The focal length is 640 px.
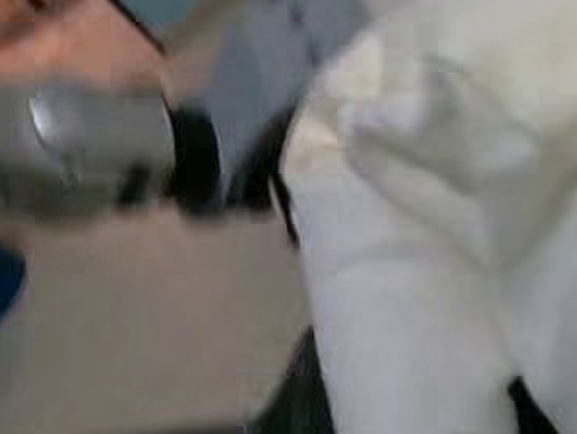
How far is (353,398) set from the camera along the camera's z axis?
0.213 feet

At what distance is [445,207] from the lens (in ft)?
0.250

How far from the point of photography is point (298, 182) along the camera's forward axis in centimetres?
9.5

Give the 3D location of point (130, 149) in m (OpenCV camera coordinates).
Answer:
(-0.071, -0.030, 0.297)

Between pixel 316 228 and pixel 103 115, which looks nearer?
pixel 316 228

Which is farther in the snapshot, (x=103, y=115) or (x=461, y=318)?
(x=103, y=115)

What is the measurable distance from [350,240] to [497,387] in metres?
0.025

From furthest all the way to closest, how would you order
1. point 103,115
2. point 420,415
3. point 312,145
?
point 103,115 > point 312,145 > point 420,415

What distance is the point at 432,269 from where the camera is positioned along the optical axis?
7.3 cm

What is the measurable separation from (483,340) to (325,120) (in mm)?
43

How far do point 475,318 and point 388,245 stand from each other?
1.3 cm

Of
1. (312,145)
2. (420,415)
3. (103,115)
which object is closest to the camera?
(420,415)

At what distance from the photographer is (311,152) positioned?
0.096 meters

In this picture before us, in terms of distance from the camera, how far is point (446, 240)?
76 mm

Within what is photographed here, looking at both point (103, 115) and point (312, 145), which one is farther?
point (103, 115)

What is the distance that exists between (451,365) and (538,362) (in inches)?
0.42

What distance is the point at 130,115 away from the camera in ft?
0.988

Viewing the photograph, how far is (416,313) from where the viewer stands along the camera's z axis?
2.72 inches

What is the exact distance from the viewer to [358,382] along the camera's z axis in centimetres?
6.6

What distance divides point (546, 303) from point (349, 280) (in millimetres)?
23

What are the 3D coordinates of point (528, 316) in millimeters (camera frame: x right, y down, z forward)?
(27, 11, 70)

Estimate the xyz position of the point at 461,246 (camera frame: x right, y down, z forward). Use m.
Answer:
(0.021, 0.004, 0.076)
